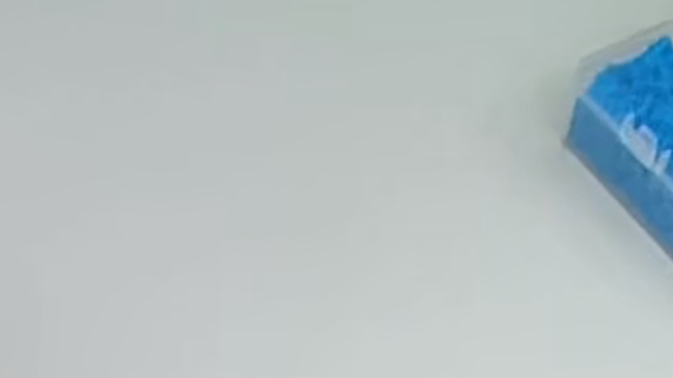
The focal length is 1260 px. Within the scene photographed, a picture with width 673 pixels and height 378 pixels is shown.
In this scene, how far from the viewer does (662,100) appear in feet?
1.300

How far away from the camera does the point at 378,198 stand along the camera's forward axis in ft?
1.421

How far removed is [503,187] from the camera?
42.6 cm

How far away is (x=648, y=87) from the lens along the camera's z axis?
39.9 cm

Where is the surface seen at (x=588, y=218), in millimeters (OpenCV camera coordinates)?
(83, 10, 410)

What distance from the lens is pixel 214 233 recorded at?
1.400ft

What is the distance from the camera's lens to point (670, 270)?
39.2 centimetres

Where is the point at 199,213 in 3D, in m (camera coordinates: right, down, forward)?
(-0.046, 0.008, 0.428)

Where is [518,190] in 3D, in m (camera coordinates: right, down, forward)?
(0.062, 0.001, 0.424)

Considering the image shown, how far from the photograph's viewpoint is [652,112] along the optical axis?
393mm

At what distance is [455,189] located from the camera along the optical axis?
431mm

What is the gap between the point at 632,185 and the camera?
397mm
